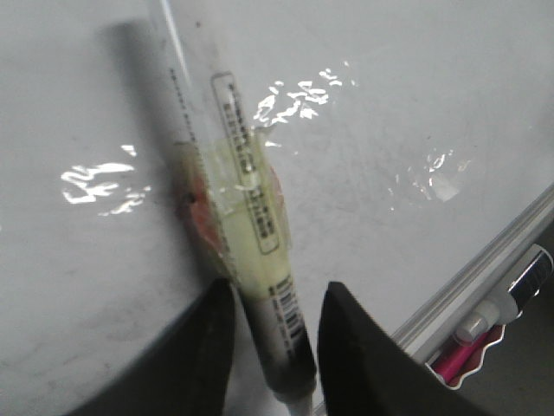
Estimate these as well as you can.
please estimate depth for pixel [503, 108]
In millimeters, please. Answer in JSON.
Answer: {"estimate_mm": 237}
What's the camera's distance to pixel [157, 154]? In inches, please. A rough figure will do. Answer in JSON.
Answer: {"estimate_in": 5}
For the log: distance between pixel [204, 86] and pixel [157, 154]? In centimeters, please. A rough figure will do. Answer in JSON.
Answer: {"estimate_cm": 3}
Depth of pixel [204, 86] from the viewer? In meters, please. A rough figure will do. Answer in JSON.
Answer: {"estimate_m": 0.10}
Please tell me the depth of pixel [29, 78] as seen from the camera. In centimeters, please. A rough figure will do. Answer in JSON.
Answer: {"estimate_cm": 10}
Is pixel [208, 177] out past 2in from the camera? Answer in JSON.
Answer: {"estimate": true}
